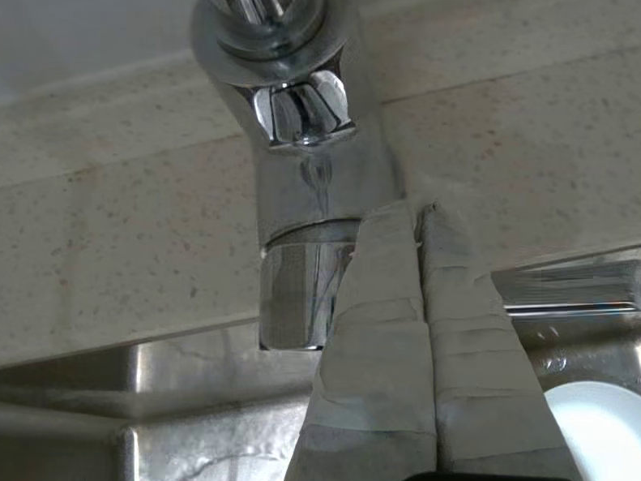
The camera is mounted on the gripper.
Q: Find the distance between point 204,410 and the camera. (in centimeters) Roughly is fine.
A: 42 cm
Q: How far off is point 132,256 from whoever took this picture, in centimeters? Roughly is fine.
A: 24 cm
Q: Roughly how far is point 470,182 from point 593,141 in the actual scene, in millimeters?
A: 54 mm
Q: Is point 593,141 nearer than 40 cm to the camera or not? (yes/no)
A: yes
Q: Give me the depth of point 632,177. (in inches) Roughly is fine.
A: 8 in
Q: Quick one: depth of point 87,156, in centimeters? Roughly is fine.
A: 25 cm
